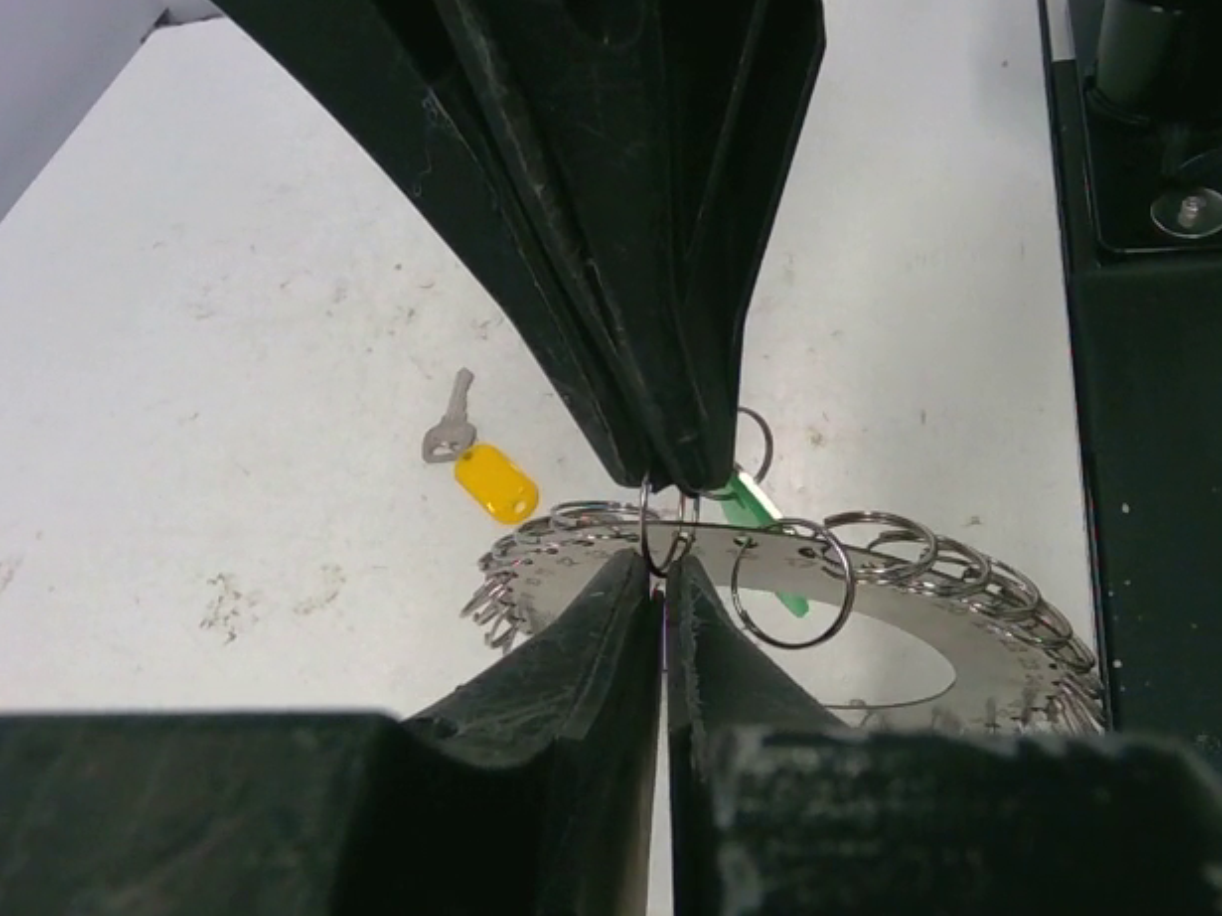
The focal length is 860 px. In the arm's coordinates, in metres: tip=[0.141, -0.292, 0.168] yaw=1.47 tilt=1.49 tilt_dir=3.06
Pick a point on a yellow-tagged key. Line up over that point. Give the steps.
Yellow-tagged key: at (491, 479)
Where the gripper would land: (787, 796)
Offset right in the picture ≈ -0.121 m
Offset up in the picture ≈ 0.136 m
Picture right, in the arm's axes = (cos(yaw), sin(yaw)) = (cos(1.47), sin(1.47)) = (0.101, 0.995)
Picture up, in the arm's axes = (-sin(yaw), cos(yaw)) = (-0.995, 0.101)
Move = offset right × picture right + offset up × picture up = -0.121 × (0.101, 0.995) + 0.136 × (-0.995, 0.101) = (-0.148, -0.107) m
Target = tip + move = (0.141, -0.292) + (-0.148, -0.107) = (-0.007, -0.399) m
Distance to move = √((-0.148)² + (-0.107)²) = 0.183 m
Lined up before the move (within 0.02 m)? 0.183 ≥ 0.02, so no
